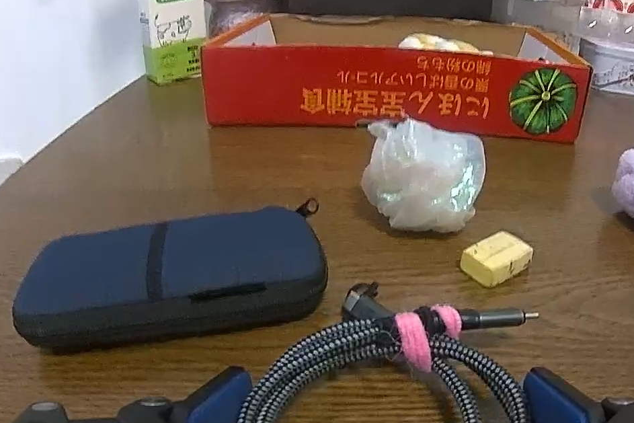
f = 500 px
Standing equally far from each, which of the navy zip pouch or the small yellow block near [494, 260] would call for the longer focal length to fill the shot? the small yellow block
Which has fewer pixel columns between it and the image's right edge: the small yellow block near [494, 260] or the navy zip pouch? the small yellow block
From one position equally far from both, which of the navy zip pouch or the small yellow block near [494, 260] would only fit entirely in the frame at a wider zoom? the navy zip pouch
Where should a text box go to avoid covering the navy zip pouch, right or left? right
